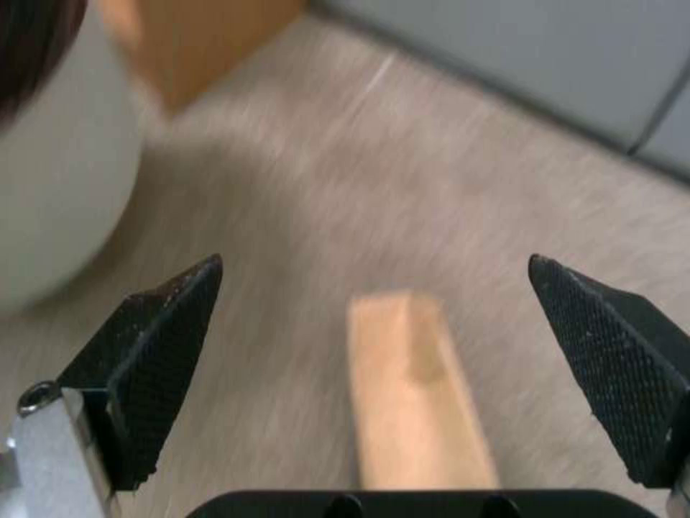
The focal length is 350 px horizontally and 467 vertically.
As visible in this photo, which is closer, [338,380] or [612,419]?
[612,419]

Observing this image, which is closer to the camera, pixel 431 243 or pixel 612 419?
pixel 612 419

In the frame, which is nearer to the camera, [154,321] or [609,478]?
[154,321]

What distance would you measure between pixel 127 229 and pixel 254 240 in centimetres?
11.1

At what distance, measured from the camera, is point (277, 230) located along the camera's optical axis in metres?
0.313

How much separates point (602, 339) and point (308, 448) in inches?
7.42

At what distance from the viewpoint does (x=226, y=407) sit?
0.788ft

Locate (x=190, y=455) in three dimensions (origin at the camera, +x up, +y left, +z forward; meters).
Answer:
(-0.097, 0.100, 0.225)

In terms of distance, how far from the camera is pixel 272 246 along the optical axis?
1.003 ft

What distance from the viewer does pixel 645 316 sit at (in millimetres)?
84

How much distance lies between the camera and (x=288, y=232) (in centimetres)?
31.4

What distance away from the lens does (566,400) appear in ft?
0.858

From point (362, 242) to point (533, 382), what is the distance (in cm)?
16.1

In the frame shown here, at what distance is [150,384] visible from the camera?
7.9cm

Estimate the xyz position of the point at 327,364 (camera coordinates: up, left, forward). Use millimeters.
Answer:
(-60, 13, 260)

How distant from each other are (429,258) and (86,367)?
0.898 ft

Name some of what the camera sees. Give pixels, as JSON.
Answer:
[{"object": "flat tan paper", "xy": [417, 392]}]

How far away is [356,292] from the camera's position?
0.290 meters
